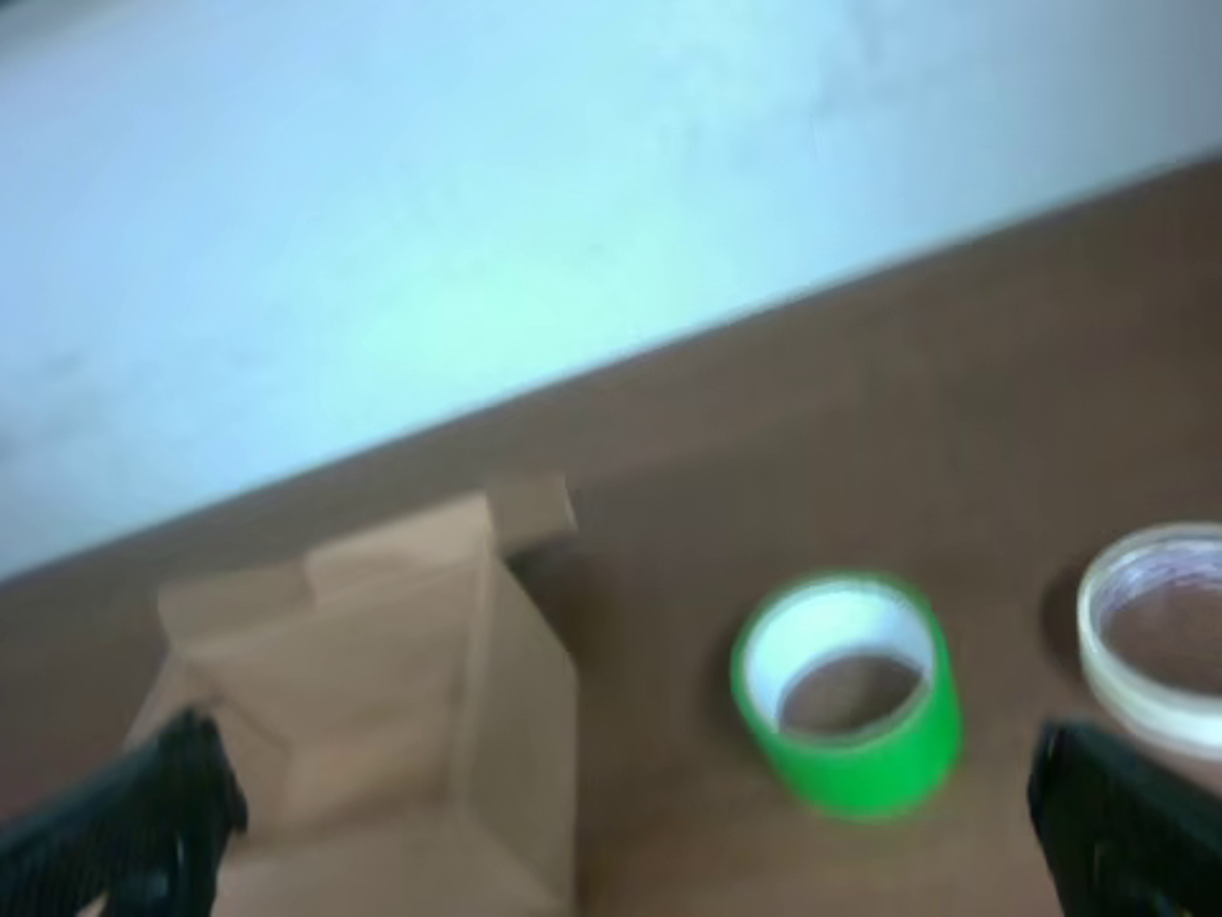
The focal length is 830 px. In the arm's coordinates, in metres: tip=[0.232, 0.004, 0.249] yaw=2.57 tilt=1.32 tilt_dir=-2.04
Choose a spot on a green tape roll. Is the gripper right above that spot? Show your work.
Green tape roll: at (869, 773)
Going straight down, the gripper lands: below the picture
Gap right in the picture ≈ 0.006 m
Gap up in the picture ≈ 0.116 m
Picture right, in the arm's axes = (cos(yaw), sin(yaw)) = (cos(2.57), sin(2.57)) = (-0.841, 0.541)
Picture up, in the arm's axes = (-sin(yaw), cos(yaw)) = (-0.541, -0.841)
Move = gap right · picture right + gap up · picture up = 0.006 · (-0.841, 0.541) + 0.116 · (-0.541, -0.841) = (-0.068, -0.094) m
Target = tip + move = (0.232, 0.004) + (-0.068, -0.094) = (0.164, -0.090) m
Distance to move = √((-0.068)² + (-0.094)²) = 0.116 m
Lined up (within 0.02 m)? 0.116 ≥ 0.02, so no
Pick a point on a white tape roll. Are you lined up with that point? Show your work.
White tape roll: at (1202, 556)
Going straight down, the gripper lands: below the picture
Gap right in the picture ≈ 0.164 m
Gap up in the picture ≈ 0.196 m
Picture right, in the arm's axes = (cos(yaw), sin(yaw)) = (cos(2.57), sin(2.57)) = (-0.841, 0.541)
Picture up, in the arm's axes = (-sin(yaw), cos(yaw)) = (-0.541, -0.841)
Move = gap right · picture right + gap up · picture up = 0.164 · (-0.841, 0.541) + 0.196 · (-0.541, -0.841) = (-0.244, -0.076) m
Target = tip + move = (0.232, 0.004) + (-0.244, -0.076) = (-0.012, -0.072) m
Distance to move = √((-0.244)² + (-0.076)²) = 0.256 m
Lined up (within 0.02 m)? 0.256 ≥ 0.02, so no
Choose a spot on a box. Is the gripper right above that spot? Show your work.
Box: at (372, 661)
Going straight down, the gripper lands: below the picture
Gap right in the picture ≈ -0.236 m
Gap up in the picture ≈ 0.219 m
Picture right, in the arm's axes = (cos(yaw), sin(yaw)) = (cos(2.57), sin(2.57)) = (-0.841, 0.541)
Picture up, in the arm's axes = (-sin(yaw), cos(yaw)) = (-0.541, -0.841)
Move = gap right · picture right + gap up · picture up = -0.236 · (-0.841, 0.541) + 0.219 · (-0.541, -0.841) = (0.080, -0.312) m
Target = tip + move = (0.232, 0.004) + (0.080, -0.312) = (0.312, -0.308) m
Distance to move = √(0.080² + (-0.312)²) = 0.322 m
Lined up (within 0.02 m)? 0.322 ≥ 0.02, so no
